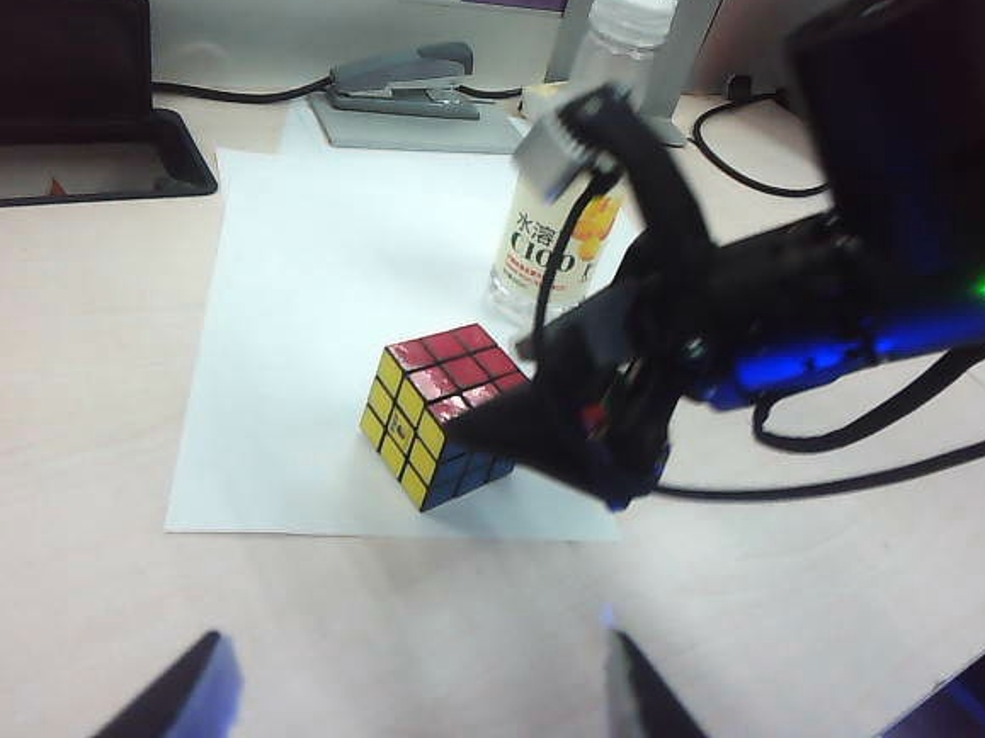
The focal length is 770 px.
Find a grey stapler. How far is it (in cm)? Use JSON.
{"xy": [410, 82], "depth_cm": 66.0}
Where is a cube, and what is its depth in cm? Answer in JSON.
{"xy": [436, 376], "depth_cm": 35.2}
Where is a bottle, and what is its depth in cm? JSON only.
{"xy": [630, 14], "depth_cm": 38.3}
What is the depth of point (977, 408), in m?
0.560
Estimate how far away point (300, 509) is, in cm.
35.0
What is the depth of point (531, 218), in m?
0.450
